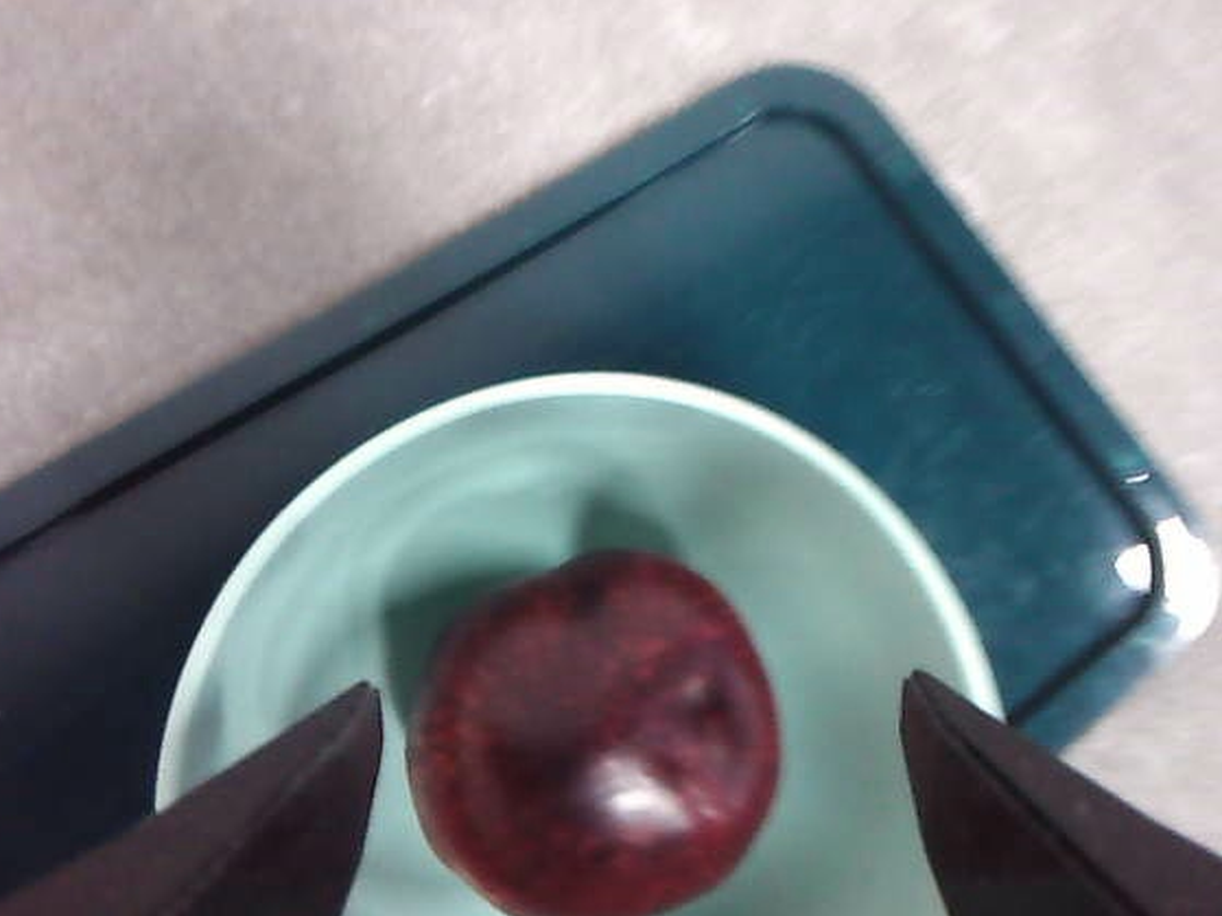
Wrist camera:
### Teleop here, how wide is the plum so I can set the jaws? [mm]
60

